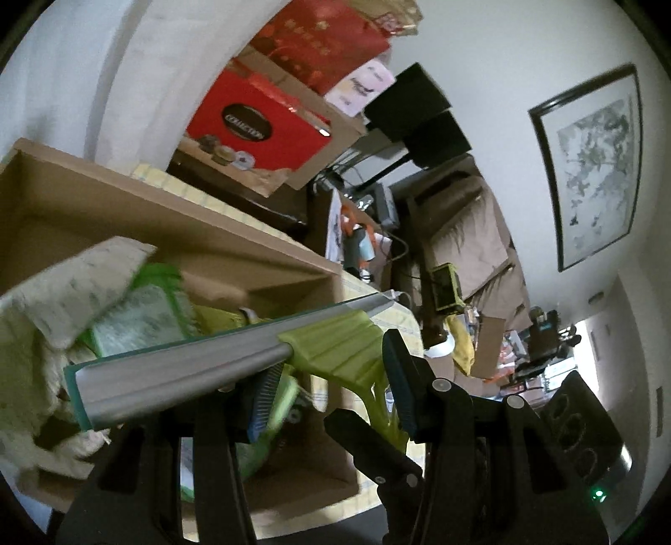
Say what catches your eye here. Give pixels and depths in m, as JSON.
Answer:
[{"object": "squeegee", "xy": [235, 356], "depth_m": 0.081}, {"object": "brush", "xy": [262, 398], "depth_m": 0.079}, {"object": "open box", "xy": [176, 209], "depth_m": 0.166}]

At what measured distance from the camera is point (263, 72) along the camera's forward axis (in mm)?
408

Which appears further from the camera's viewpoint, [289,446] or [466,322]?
[466,322]

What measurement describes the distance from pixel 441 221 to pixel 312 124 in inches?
30.51

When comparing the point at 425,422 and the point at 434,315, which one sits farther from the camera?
the point at 434,315

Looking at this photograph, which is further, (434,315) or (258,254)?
(434,315)

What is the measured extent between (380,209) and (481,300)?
36.13 inches

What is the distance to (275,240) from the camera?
0.227 metres

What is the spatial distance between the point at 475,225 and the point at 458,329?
539 millimetres

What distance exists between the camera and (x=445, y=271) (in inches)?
30.33

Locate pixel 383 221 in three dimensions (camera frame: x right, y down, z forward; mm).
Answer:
(201, -197, 1020)

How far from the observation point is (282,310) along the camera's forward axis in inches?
12.27

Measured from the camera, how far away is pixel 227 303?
0.263 m

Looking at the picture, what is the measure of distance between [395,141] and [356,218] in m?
0.289

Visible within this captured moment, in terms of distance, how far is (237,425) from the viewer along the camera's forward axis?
0.206 ft

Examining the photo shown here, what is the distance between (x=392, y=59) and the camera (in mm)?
667

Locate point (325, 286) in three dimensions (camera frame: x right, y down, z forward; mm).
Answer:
(-9, 17, 274)

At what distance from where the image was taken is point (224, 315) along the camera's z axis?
0.216 m
